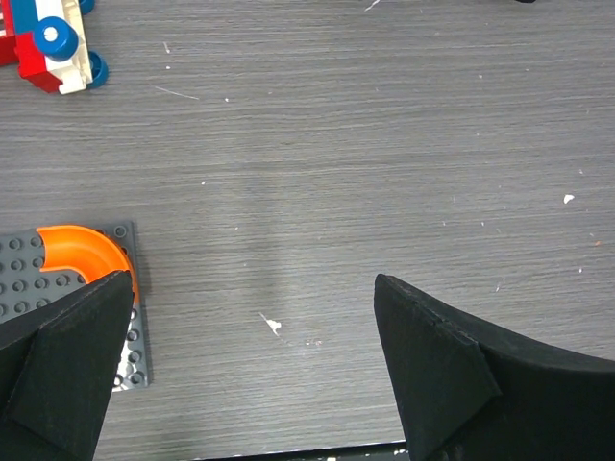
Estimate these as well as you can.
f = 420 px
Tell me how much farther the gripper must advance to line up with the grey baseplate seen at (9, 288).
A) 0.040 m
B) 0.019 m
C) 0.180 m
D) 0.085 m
D
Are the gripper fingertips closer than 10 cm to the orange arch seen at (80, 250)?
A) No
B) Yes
A
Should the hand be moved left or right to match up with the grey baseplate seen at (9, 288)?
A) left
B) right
A
